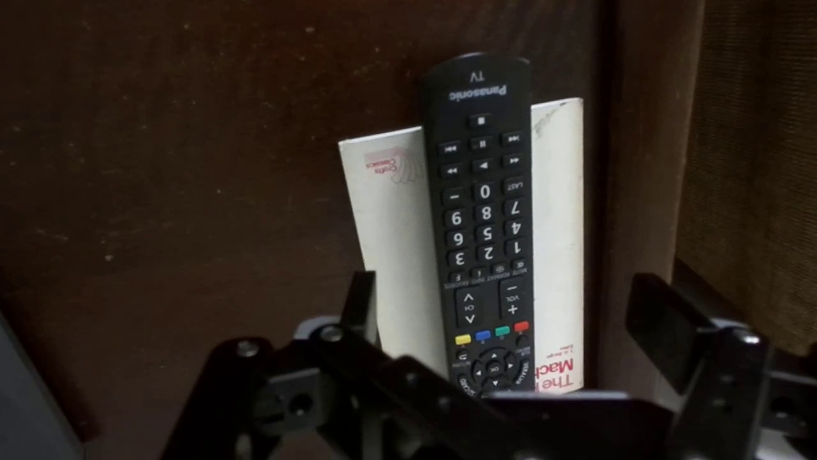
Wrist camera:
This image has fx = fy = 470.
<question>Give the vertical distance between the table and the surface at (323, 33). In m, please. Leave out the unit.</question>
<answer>0.000</answer>
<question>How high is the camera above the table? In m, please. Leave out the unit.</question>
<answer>0.225</answer>
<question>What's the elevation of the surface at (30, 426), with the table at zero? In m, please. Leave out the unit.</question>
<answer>0.019</answer>
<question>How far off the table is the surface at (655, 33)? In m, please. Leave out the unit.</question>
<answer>0.019</answer>
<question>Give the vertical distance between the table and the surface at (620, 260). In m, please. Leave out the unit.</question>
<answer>0.016</answer>
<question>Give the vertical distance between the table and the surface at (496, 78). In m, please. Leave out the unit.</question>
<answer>0.030</answer>
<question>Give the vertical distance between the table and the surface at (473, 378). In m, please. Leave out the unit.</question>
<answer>0.033</answer>
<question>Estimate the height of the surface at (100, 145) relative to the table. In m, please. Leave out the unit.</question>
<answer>0.000</answer>
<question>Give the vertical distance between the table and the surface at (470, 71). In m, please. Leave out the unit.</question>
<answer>0.030</answer>
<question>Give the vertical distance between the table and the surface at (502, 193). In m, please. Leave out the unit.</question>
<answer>0.031</answer>
